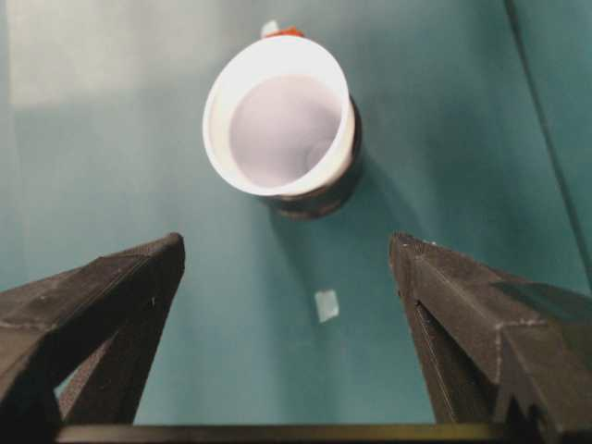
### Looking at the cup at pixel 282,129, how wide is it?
around 8cm

